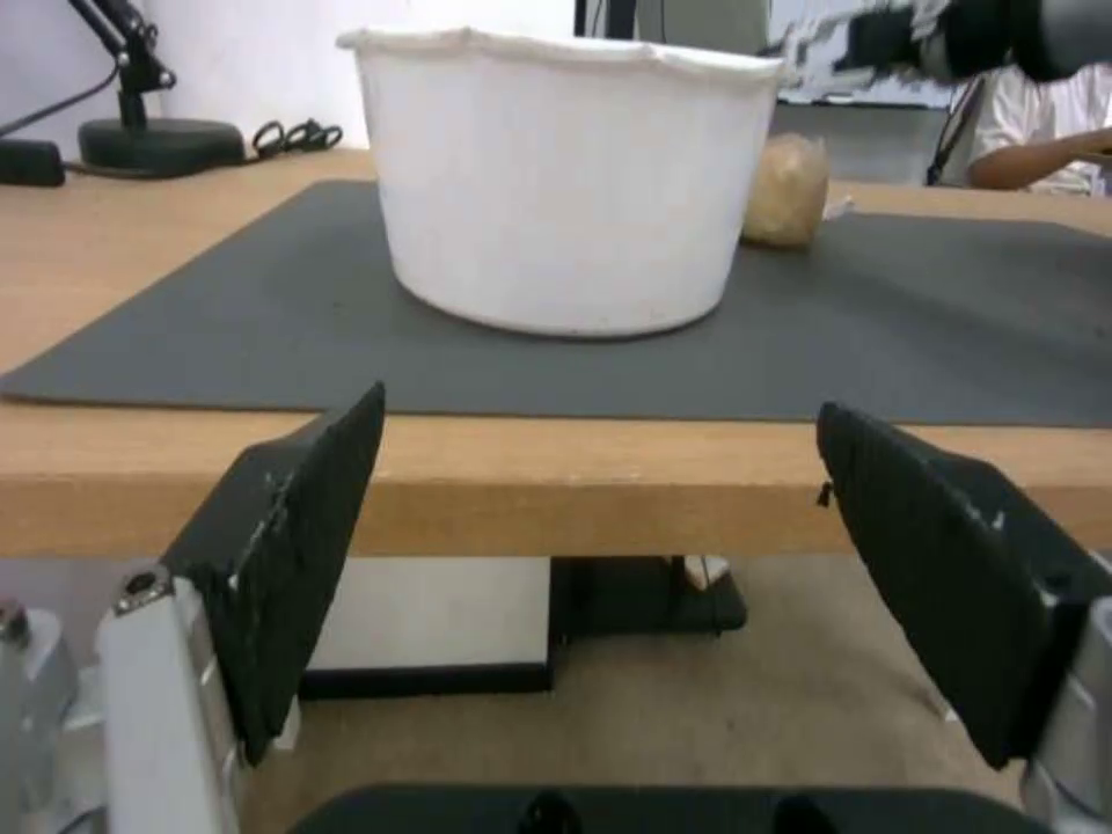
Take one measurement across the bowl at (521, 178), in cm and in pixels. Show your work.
Real span ≈ 18.9 cm
Endpoints: (373, 158), (745, 209)
Span in the image = sqrt((745 - 373)^2 + (209 - 158)^2) = 375 px
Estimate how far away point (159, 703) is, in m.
0.063
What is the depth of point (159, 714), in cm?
6.2
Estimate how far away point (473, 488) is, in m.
0.195
